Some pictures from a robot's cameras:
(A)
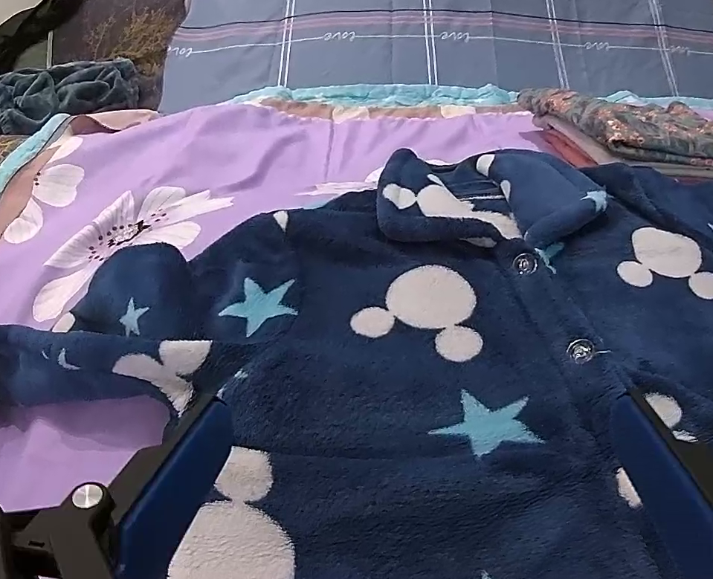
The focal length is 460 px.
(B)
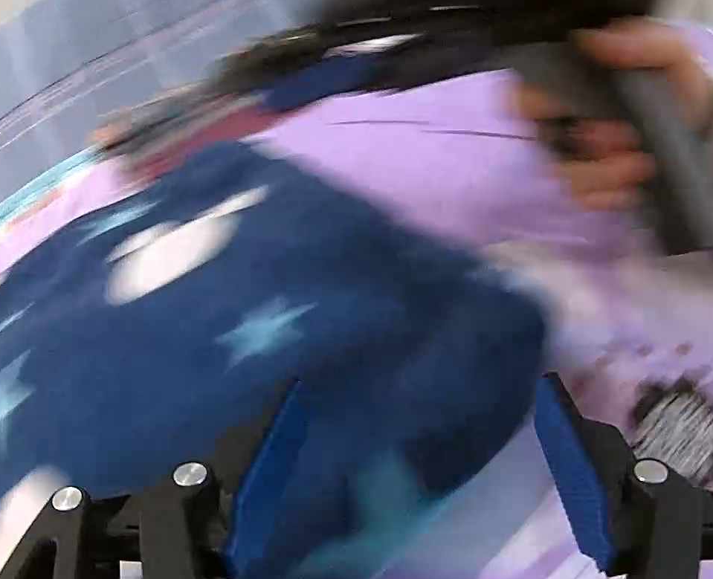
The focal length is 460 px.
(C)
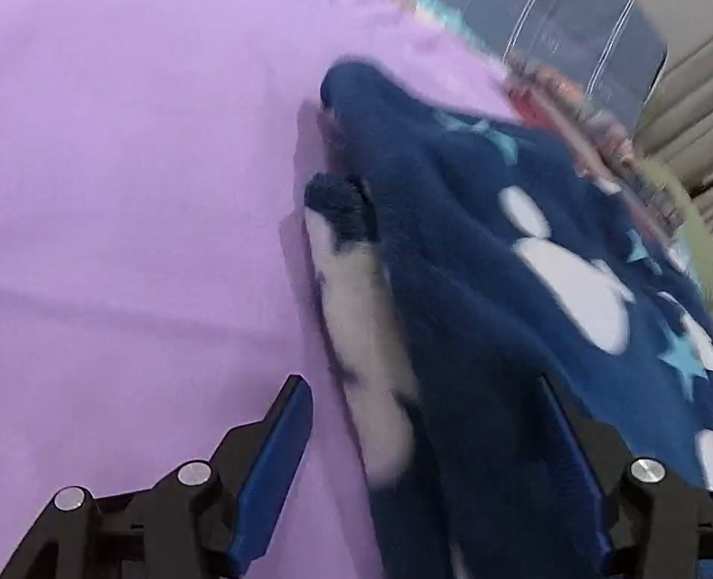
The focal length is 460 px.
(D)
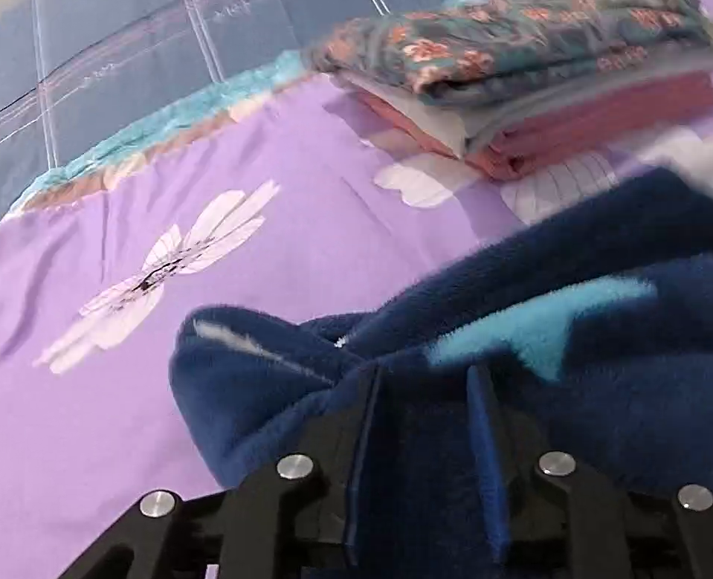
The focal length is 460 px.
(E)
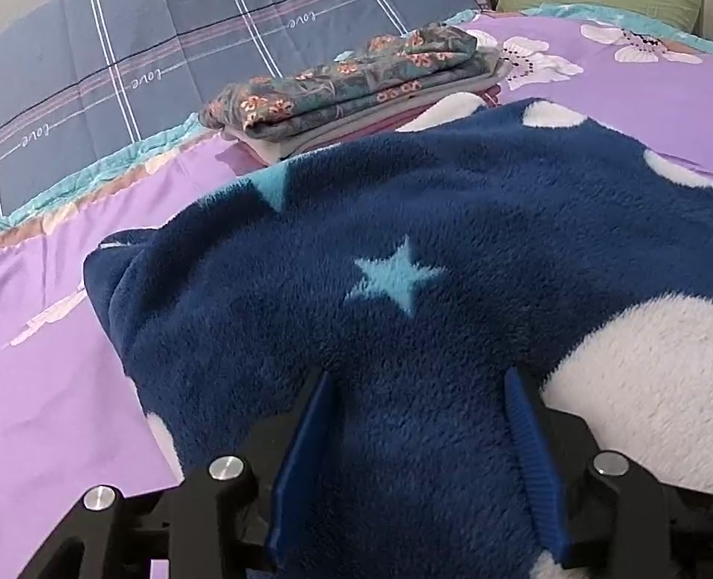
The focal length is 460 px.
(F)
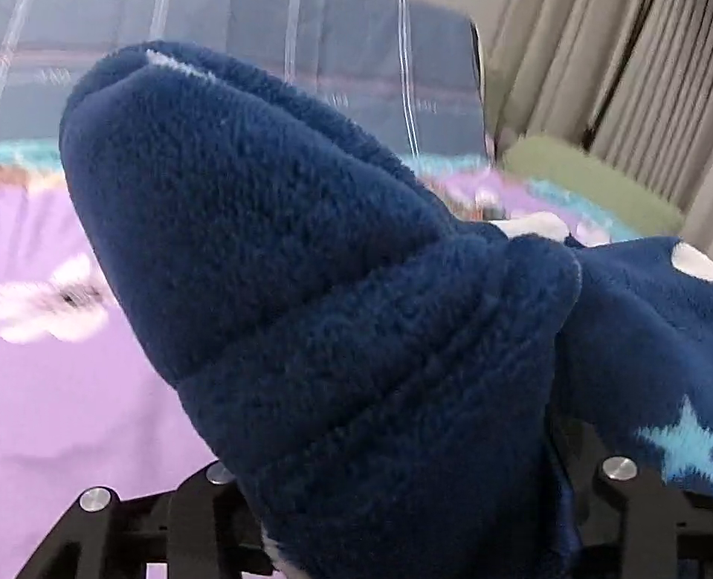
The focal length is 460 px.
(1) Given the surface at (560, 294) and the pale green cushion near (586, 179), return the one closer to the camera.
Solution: The surface at (560, 294)
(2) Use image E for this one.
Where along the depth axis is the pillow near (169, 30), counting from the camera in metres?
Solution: 0.775 metres
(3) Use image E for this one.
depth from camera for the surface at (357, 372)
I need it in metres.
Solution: 0.115 metres
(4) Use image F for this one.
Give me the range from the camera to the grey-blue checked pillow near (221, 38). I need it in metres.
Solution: 0.804 metres
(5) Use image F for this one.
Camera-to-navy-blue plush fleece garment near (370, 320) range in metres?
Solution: 0.065 metres
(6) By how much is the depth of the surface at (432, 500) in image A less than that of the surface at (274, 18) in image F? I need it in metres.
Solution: 0.686 metres
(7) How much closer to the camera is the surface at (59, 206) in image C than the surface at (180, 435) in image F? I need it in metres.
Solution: 0.123 metres
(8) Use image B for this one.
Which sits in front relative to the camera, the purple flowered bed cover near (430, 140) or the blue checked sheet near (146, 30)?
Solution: The purple flowered bed cover
